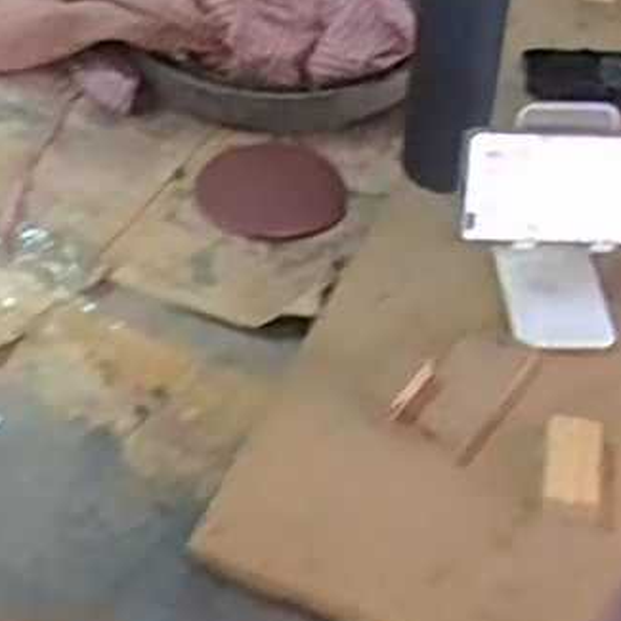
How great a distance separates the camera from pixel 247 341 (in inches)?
30.78

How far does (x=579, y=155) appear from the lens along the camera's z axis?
0.770 meters

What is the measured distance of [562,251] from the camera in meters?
0.801

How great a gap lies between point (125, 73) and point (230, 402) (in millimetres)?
348

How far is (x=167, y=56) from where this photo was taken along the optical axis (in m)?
0.961

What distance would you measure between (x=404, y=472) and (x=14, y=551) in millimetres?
229

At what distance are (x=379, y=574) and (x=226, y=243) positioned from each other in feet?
1.024

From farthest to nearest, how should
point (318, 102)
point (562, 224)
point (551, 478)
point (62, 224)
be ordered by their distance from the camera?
point (318, 102) > point (62, 224) > point (562, 224) > point (551, 478)

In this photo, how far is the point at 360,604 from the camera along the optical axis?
2.102ft

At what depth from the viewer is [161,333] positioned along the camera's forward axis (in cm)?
78.9

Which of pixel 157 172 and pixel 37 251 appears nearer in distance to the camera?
pixel 37 251

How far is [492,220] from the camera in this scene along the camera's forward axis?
773mm

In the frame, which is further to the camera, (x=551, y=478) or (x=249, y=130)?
(x=249, y=130)

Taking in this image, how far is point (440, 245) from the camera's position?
84.0cm

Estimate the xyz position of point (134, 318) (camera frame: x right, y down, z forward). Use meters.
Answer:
(-0.121, 0.005, 0.796)

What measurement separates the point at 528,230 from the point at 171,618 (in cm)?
34.3

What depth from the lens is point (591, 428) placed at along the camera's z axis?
0.707 meters

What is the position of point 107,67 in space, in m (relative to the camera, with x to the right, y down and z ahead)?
(-0.173, -0.207, 0.979)

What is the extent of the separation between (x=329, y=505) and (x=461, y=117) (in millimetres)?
321

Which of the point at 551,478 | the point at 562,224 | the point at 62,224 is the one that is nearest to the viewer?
the point at 551,478

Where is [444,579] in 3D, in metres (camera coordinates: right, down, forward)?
(0.073, 0.148, 0.646)

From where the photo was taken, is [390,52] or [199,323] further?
[390,52]

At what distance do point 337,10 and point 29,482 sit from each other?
0.493 m
